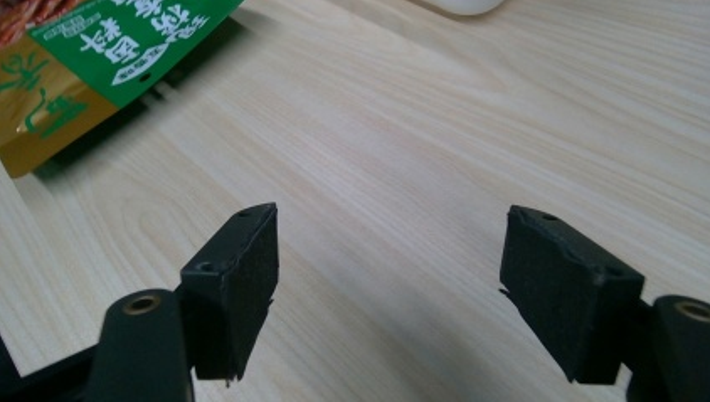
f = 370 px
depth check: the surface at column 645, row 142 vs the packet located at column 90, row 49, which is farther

the packet located at column 90, row 49

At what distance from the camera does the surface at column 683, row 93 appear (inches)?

6.8 inches

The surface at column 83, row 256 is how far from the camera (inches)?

6.6 inches

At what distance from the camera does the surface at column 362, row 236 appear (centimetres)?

15.8 centimetres

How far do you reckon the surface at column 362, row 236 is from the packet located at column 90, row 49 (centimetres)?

22.6 centimetres

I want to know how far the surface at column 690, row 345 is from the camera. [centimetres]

5.3 centimetres

